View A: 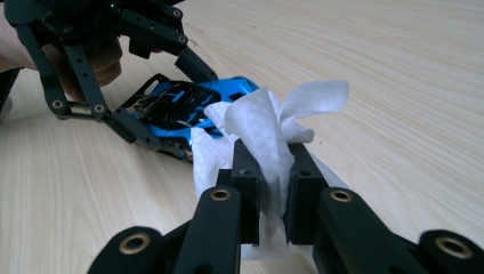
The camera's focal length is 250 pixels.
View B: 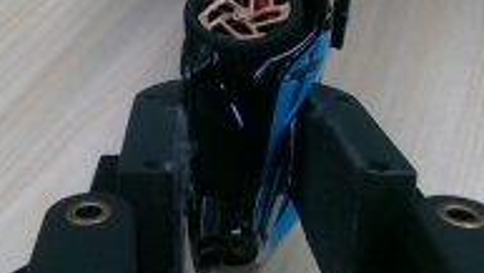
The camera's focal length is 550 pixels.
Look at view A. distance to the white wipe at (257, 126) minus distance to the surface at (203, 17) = -325 millimetres
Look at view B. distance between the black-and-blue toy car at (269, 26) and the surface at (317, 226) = 33 millimetres
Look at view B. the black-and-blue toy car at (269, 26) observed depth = 87 millimetres
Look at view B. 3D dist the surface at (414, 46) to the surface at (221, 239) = 125 millimetres
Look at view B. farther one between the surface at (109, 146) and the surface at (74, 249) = the surface at (109, 146)
